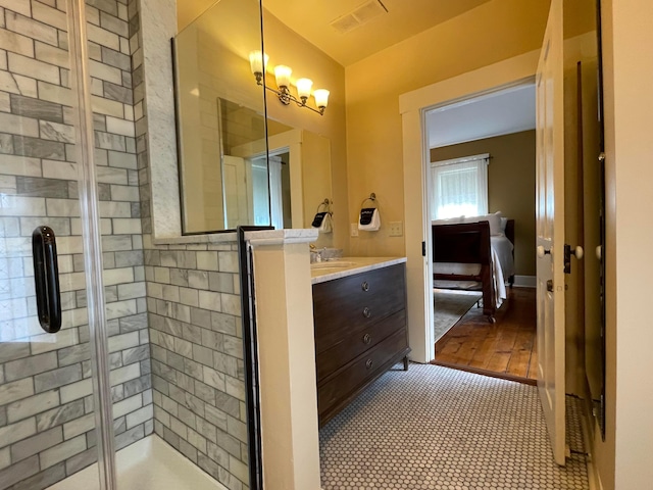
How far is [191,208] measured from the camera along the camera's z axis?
1.51 meters

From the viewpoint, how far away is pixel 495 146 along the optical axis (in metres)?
5.26

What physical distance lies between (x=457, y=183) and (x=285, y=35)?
4429mm

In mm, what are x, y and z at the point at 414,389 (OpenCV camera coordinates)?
(580, 948, 1996)

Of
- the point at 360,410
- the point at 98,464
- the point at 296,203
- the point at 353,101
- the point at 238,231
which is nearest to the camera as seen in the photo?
the point at 238,231

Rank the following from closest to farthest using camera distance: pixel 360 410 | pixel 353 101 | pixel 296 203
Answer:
pixel 360 410
pixel 296 203
pixel 353 101

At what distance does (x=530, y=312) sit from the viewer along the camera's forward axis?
3.53m

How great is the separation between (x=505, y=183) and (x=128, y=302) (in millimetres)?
5656

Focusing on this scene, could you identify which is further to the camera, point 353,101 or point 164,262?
point 353,101

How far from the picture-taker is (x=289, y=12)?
199 centimetres

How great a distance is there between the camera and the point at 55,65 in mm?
1242

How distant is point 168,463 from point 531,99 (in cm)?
491

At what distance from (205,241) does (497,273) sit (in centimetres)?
335

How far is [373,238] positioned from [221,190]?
53.4 inches

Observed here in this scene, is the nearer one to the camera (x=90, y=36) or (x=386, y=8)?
(x=90, y=36)

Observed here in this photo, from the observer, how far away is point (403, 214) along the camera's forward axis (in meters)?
2.36

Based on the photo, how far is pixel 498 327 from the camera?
3.09 m

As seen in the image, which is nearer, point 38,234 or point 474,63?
point 38,234

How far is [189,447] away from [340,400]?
0.71m

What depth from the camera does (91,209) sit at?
50.4 inches

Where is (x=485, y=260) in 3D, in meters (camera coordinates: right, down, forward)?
(1.70, 0.17, 3.26)

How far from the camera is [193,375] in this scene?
50.6 inches

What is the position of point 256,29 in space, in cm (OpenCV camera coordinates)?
(-33, -103, 145)
